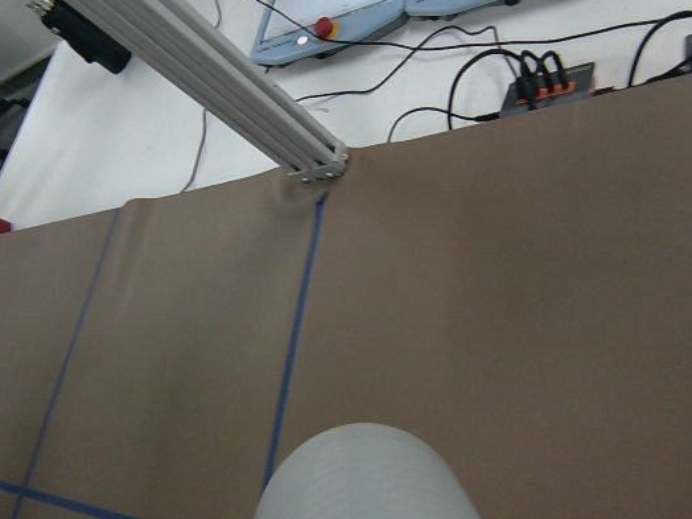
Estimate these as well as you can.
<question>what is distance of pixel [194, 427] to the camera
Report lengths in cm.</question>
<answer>63.4 centimeters</answer>
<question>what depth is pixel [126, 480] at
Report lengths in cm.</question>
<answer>66.3 centimeters</answer>
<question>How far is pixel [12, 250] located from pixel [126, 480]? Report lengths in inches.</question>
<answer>23.0 inches</answer>
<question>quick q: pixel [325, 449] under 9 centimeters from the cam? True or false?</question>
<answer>False</answer>
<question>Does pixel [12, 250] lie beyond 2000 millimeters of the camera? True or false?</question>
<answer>False</answer>
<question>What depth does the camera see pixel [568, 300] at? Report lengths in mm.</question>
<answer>459 millimeters</answer>
